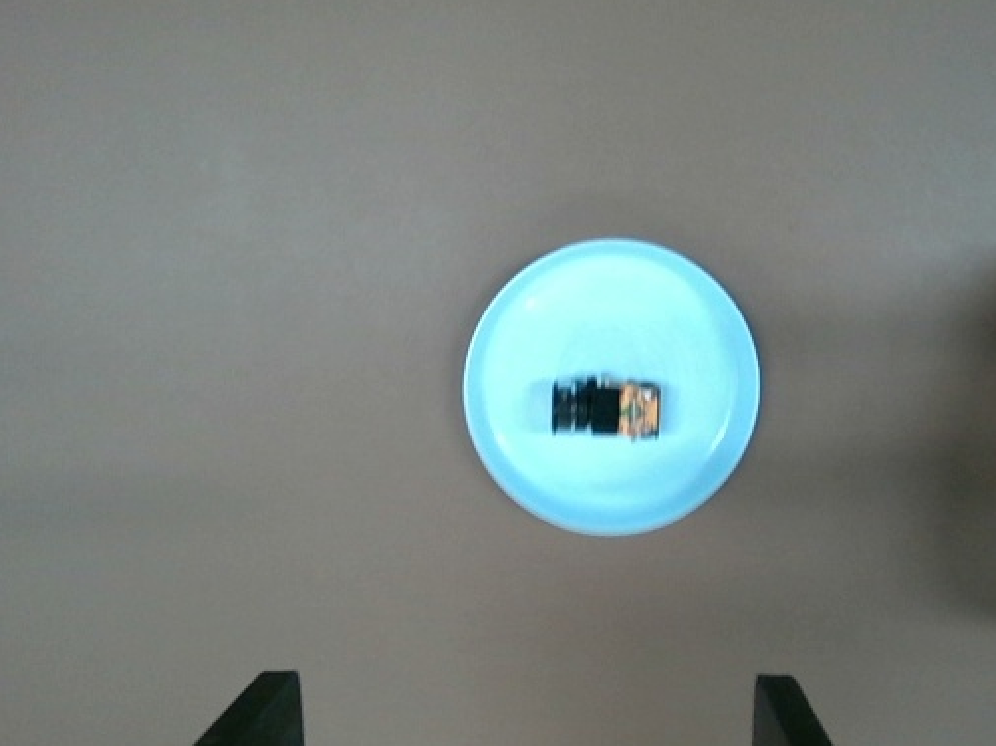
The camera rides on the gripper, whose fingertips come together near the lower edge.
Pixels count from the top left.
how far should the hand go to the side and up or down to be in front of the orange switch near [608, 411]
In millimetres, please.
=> Right 30 mm, up 43 mm
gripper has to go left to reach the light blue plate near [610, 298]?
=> Nope
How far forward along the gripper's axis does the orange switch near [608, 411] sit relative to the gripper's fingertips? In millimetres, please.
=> 320 mm
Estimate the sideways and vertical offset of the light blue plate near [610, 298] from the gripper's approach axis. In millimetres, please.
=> Right 31 mm, up 113 mm
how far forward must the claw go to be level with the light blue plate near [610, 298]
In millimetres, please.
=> 330 mm
